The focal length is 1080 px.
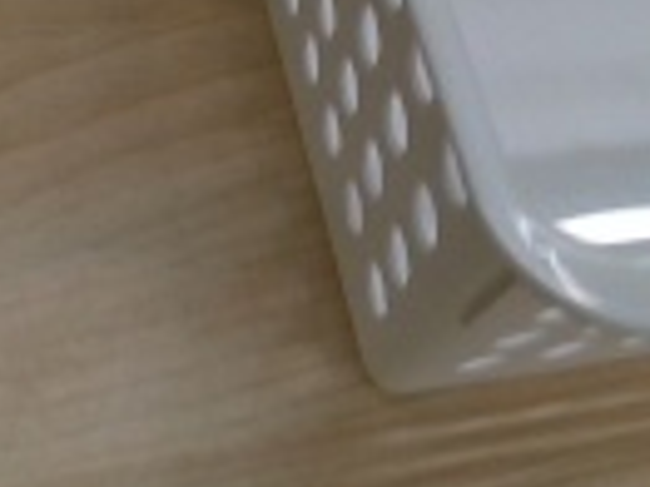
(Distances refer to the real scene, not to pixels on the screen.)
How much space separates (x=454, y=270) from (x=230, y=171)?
7.7 centimetres

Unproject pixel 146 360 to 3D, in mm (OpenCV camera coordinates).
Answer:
(-32, 21, 192)

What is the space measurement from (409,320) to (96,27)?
93 millimetres

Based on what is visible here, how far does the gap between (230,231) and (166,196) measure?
0.014 m

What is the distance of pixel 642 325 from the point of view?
0.410ft

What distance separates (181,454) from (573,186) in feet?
0.312

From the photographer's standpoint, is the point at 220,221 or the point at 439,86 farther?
the point at 220,221

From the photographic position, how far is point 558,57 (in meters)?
0.235

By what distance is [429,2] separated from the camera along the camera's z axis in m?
0.132

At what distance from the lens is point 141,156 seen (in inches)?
8.13

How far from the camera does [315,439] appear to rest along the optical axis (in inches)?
7.65

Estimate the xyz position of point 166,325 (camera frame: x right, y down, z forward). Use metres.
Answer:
(-0.029, 0.015, 0.196)

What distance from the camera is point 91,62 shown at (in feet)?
0.695

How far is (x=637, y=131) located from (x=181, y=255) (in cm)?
10.0

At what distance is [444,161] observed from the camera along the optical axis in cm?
14.1

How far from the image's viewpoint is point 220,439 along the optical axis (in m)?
0.190

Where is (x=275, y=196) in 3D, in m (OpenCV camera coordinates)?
(-0.010, -0.009, 0.210)

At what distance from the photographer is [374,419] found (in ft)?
0.650
